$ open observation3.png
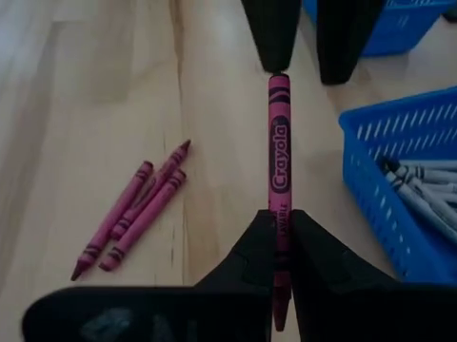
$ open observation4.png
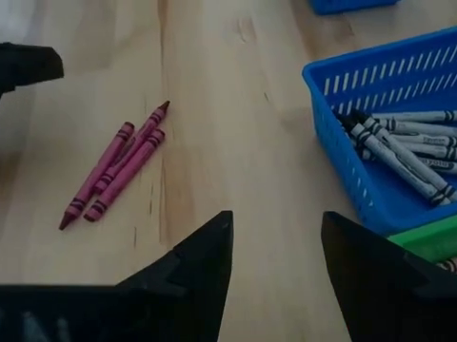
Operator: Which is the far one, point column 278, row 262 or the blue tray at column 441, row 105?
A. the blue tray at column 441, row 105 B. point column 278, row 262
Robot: A.
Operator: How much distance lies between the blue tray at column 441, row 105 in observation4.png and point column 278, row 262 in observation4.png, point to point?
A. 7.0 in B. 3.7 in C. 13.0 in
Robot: A.
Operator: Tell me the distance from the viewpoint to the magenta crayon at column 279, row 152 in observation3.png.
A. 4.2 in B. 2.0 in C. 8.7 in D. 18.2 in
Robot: A.
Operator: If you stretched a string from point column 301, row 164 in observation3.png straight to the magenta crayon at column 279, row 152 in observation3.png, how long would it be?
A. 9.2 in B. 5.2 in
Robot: B.
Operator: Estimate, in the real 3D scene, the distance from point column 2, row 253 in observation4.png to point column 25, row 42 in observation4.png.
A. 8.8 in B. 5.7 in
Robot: A.
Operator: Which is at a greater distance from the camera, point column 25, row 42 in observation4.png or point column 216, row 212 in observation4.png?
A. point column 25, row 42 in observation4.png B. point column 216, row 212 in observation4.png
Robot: A.
